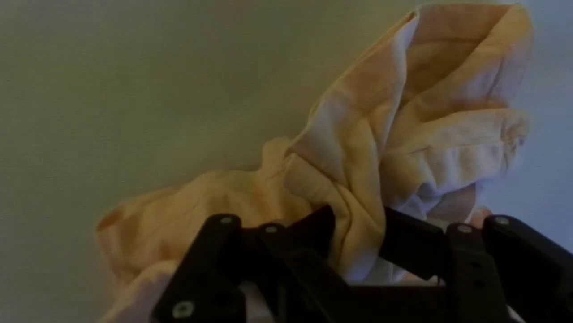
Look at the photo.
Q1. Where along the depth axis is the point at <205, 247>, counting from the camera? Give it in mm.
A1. 108 millimeters

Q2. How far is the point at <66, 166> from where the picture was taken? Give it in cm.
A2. 19.5 centimeters

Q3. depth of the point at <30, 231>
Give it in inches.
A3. 8.2 inches

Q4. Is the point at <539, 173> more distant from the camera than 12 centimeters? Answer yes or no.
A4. Yes

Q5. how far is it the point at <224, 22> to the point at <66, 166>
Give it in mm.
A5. 125 millimeters

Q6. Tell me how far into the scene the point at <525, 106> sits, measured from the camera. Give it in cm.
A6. 21.0 centimeters

